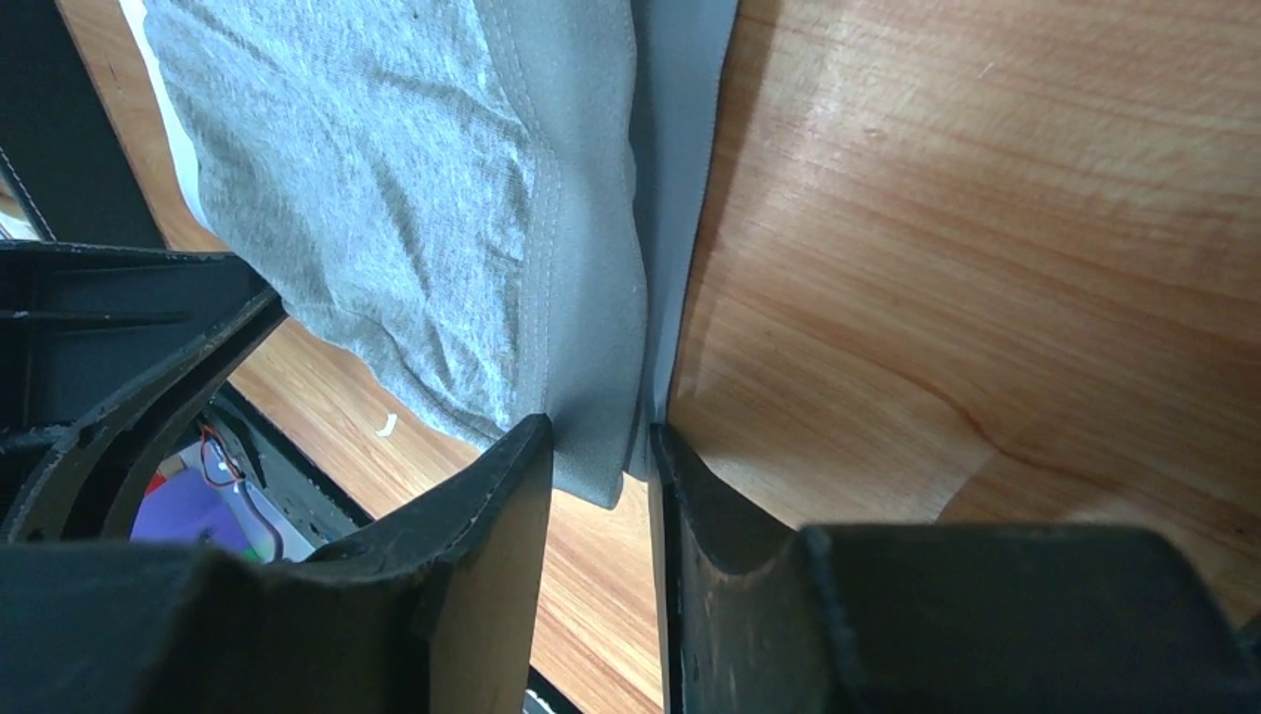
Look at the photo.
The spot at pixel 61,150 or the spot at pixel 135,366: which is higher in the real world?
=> The spot at pixel 135,366.
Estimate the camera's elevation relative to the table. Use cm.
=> ~9.0 cm.
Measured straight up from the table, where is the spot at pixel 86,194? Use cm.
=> ~2.4 cm.
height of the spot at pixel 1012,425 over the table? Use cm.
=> ~0.0 cm.
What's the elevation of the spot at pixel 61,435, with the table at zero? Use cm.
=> ~9.0 cm.
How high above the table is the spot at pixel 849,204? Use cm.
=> ~0.0 cm.
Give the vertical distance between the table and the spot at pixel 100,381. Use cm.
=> ~7.4 cm.
